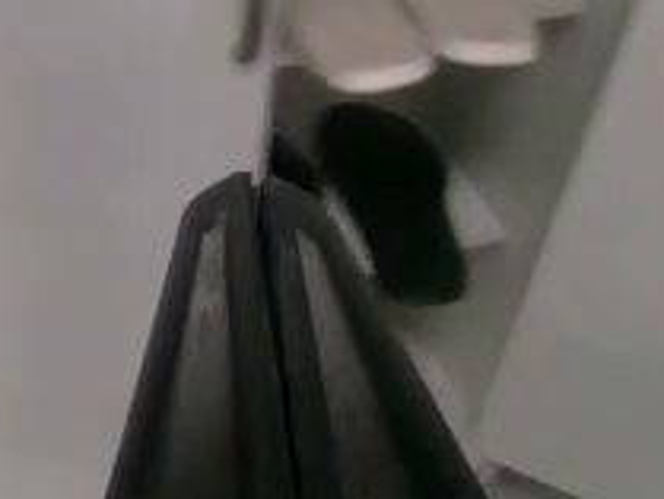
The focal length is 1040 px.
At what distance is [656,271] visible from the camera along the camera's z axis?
69.8 centimetres

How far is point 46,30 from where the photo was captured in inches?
16.80

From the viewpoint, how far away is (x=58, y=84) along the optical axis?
449 millimetres

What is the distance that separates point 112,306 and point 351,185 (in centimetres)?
28.0

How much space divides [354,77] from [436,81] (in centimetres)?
30.1

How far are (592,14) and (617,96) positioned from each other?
5.4 centimetres

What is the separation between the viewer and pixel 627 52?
2.003 feet

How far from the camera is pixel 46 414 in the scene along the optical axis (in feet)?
2.005

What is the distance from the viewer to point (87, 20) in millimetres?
433

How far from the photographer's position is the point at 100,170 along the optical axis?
494 millimetres

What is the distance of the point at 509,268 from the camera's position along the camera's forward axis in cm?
79.4

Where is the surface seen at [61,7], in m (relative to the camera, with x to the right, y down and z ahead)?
(-0.112, -0.100, 0.423)

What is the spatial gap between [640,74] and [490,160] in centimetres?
18.5

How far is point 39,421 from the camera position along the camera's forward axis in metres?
0.611

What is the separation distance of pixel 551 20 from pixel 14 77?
0.344 metres

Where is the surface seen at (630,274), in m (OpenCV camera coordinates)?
(0.187, 0.016, 0.707)

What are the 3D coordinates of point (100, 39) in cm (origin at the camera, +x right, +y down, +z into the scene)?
(-10.1, -9.1, 44.2)
